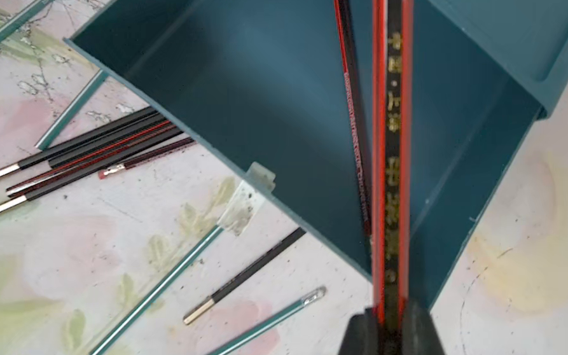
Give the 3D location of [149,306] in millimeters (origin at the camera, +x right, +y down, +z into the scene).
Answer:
(-99, 89, 395)

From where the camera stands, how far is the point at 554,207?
1.371ft

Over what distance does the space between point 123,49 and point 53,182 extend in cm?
19.5

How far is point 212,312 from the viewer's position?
39.6 cm

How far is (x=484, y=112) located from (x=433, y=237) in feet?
0.282

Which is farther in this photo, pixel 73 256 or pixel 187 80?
pixel 73 256

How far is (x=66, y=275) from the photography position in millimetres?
392

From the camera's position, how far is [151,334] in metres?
0.394

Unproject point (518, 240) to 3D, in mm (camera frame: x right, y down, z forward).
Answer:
(239, 62, 414)

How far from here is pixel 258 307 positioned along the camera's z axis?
39.9 centimetres

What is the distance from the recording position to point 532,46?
185 mm

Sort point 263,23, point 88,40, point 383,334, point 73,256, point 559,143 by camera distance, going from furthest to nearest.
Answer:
point 559,143 > point 73,256 > point 263,23 > point 88,40 > point 383,334

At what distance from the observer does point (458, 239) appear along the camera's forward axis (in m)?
0.206

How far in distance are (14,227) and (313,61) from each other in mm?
272

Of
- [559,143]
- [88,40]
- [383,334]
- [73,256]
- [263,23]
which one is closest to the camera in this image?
[383,334]

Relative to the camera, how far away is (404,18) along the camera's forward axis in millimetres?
71

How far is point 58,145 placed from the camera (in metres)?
0.390

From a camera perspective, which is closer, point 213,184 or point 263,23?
point 263,23

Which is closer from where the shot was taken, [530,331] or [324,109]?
[324,109]

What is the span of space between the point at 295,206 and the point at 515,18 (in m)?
0.151

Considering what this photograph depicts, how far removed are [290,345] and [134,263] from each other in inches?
5.57

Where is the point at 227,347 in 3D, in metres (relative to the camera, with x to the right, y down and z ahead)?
(-0.039, 0.123, 0.393)
